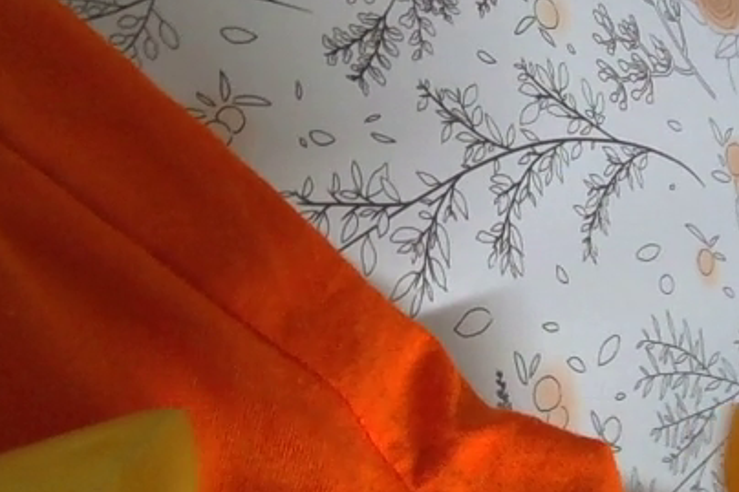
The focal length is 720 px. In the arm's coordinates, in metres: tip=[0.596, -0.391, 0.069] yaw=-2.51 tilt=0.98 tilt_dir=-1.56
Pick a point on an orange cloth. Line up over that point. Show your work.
Orange cloth: pixel (75, 262)
Spot straight below the gripper: (332, 429)
Error right in the image ~ -0.042 m
Error up in the image ~ 0.023 m
Image right, in the arm's axes = (cos(yaw), sin(yaw)) = (cos(-2.51), sin(-2.51)) = (-0.807, -0.590)
Image up, in the arm's axes = (-sin(yaw), cos(yaw)) = (0.590, -0.807)
Move = error right * image right + error up * image up = -0.042 * (-0.807, -0.590) + 0.023 * (0.590, -0.807) = (0.047, 0.006) m
Goal = tip + move = (0.596, -0.391) + (0.047, 0.006) = (0.643, -0.385) m
Length of the move = sqrt(0.047**2 + 0.006**2) = 0.047 m
Lined up before moving (within 0.02 m)? 0.047 >= 0.02, so no
